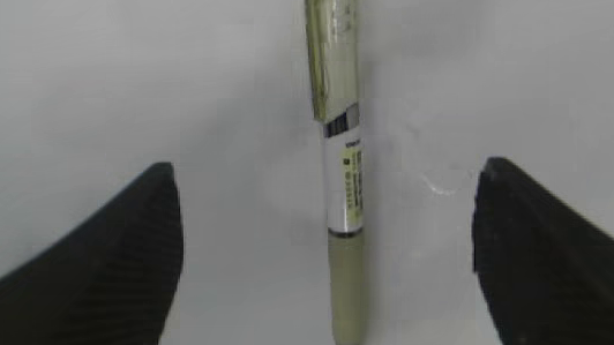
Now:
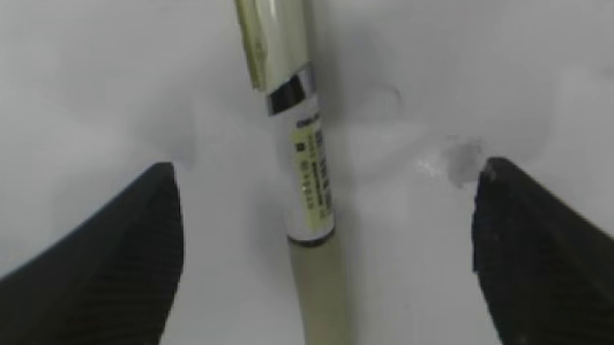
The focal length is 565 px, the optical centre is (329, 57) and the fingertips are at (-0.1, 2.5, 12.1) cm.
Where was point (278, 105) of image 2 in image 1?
[333, 131]
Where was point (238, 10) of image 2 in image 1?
[310, 63]
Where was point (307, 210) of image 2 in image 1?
[346, 209]
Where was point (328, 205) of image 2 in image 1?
[361, 208]
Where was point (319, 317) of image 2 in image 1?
[344, 296]
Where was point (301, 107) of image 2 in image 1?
[349, 133]
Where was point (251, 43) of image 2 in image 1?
[317, 85]
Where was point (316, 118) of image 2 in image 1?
[359, 142]
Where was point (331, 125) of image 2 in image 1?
[368, 152]
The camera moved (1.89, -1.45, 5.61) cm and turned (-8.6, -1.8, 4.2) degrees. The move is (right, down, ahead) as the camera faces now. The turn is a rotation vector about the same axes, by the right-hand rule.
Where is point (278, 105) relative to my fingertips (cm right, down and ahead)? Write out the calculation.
Match in image 1: (333, 131)
Lens distortion: small
With the camera's turn undone = (333, 131) rotated by (8.6, 1.8, -4.2) degrees = (353, 45)
Parallax in x = 353 − 278 = 75 px
Pixels from centre = 353 − 329 = 24 px
Depth = (focal length × move right − pixels from centre × move ahead) / parallax = (565 × 1.89 − 24 × 5.61) / 75 = (1067.85 − 134.64) / 75 = 933.21 / 75 = 12.4 cm
Right of the camera = (x − centre x) × depth / focal length = (278 − 329) × 12.4 / 565 = -1.1 cm
Down from the camera = (y − centre y) × depth / focal length = (105 − 57) × 12.4 / 565 = 1.1 cm
From the fingertips = (right, down, depth) − fingertips = (-1.1, 1.1, 12.4) − (-0.1, 2.5, 12.1) = (-1.0, -1.4, 0.3) cm
Between the fingers? maybe
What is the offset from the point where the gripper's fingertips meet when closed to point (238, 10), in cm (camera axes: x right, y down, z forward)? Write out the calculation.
Match in image 1: (310, 63)
Lens distortion: small
With the camera's turn undone = (310, 63) rotated by (8.6, 1.8, -4.2) degrees = (325, -21)
Parallax in x = 325 − 238 = 87 px
Pixels from centre = 325 − 329 = -4 px
Depth = (focal length × move right − pixels from centre × move ahead) / parallax = (565 × 1.89 − (-4) × 5.61) / 87 = (1067.85 − (-22.44)) / 87 = 1090.29 / 87 = 12.5 cm
Right of the camera = (x − centre x) × depth / focal length = (238 − 329) × 12.5 / 565 = -2.0 cm
Down from the camera = (y − centre y) × depth / focal length = (10 − 57) × 12.5 / 565 = -1.0 cm
From the fingertips = (right, down, depth) − fingertips = (-2.0, -1.0, 12.5) − (-0.1, 2.5, 12.1) = (-1.9, -3.5, 0.4) cm
Between the fingers? no
